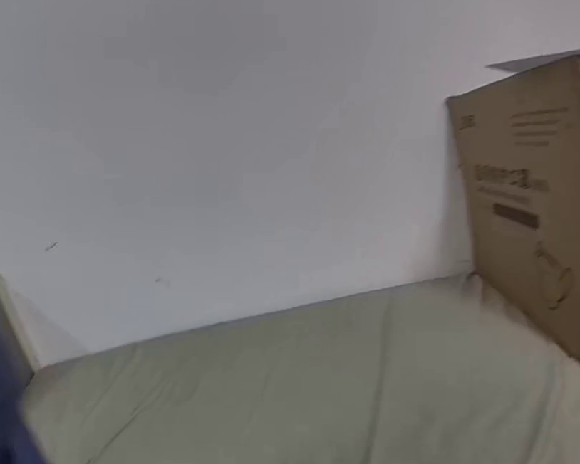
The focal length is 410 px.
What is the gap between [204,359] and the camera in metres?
0.938

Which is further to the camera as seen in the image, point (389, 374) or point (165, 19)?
point (165, 19)

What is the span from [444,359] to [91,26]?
4.169ft

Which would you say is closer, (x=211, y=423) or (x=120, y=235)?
(x=211, y=423)

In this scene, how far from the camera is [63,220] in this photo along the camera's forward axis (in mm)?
1159

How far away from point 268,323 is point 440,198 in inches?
23.92

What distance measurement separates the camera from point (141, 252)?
1171 millimetres

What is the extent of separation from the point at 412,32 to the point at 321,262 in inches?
28.23

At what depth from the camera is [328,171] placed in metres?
1.131

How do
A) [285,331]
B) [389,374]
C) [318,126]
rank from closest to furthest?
1. [389,374]
2. [285,331]
3. [318,126]

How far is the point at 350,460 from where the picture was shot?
0.484 meters

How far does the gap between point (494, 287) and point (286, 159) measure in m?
0.645

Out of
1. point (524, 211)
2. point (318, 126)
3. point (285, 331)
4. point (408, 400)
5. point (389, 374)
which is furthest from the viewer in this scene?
point (318, 126)

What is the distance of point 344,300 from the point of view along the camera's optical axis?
1.123 metres

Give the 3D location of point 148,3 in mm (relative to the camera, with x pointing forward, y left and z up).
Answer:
(1051, 364, 699)

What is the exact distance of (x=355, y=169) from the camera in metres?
1.130

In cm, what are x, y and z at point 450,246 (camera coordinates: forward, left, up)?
(115.7, -47.2, -2.1)

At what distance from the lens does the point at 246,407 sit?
67.8 cm

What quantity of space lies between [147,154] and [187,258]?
333mm

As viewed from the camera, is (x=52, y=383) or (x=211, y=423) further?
(x=52, y=383)

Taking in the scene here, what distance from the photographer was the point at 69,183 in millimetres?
1140

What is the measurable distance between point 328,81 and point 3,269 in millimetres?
1210

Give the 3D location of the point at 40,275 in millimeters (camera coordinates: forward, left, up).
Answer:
(1184, 831, -103)
